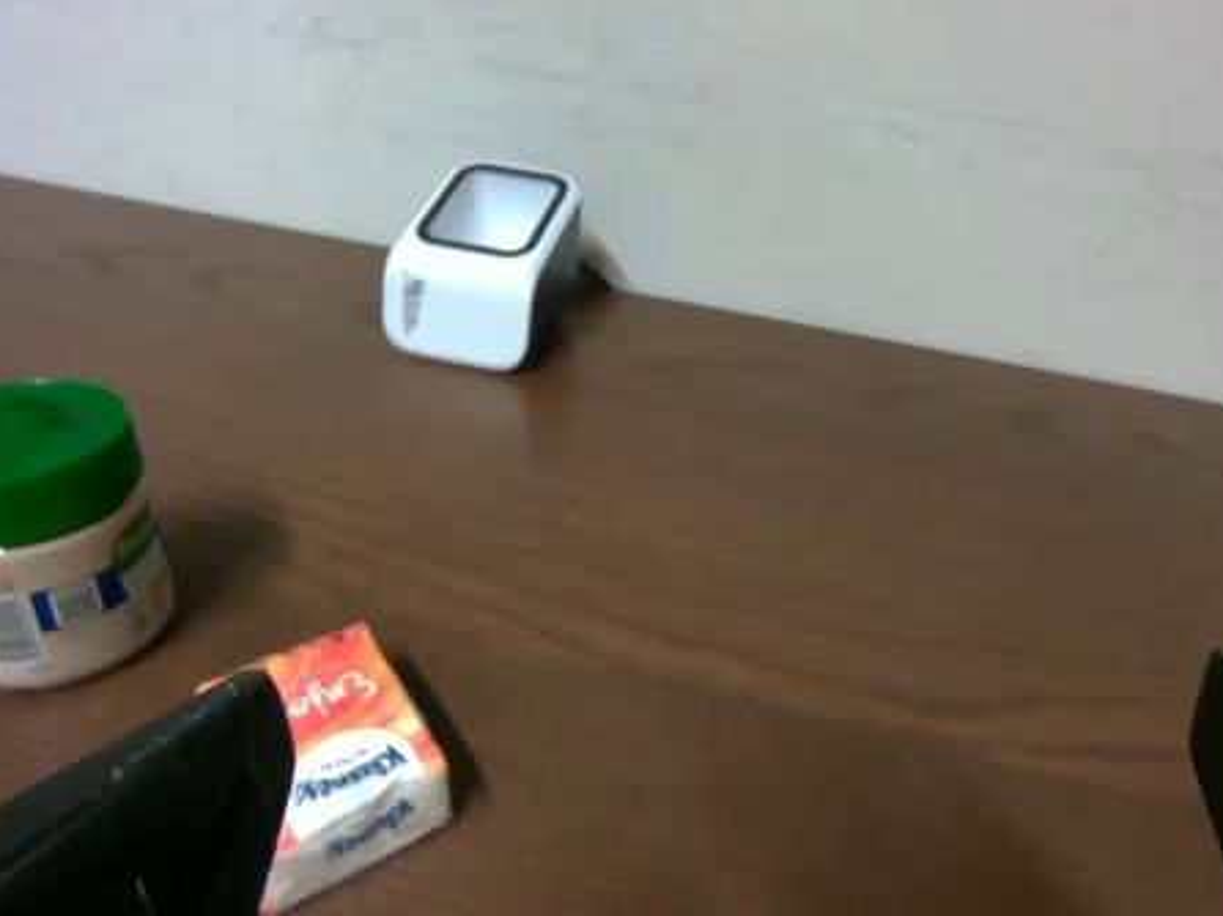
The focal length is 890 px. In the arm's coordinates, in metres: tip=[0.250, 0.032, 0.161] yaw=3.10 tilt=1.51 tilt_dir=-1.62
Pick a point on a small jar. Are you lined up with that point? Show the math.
Small jar: pixel (9, 481)
Spot straight below the gripper: below the picture
Error right in the picture ≈ -0.198 m
Error up in the picture ≈ 0.143 m
Picture right, in the arm's axes = (cos(yaw), sin(yaw)) = (cos(3.10), sin(3.10)) = (-0.999, 0.042)
Picture up, in the arm's axes = (-sin(yaw), cos(yaw)) = (-0.042, -0.999)
Move = error right × picture right + error up × picture up = -0.198 × (-0.999, 0.042) + 0.143 × (-0.042, -0.999) = (0.192, -0.151) m
Target = tip + move = (0.250, 0.032) + (0.192, -0.151) = (0.442, -0.119) m
Length of the move = √(0.192² + (-0.151)²) = 0.244 m
Lined up (within 0.02 m)? 0.244 ≥ 0.02, so no
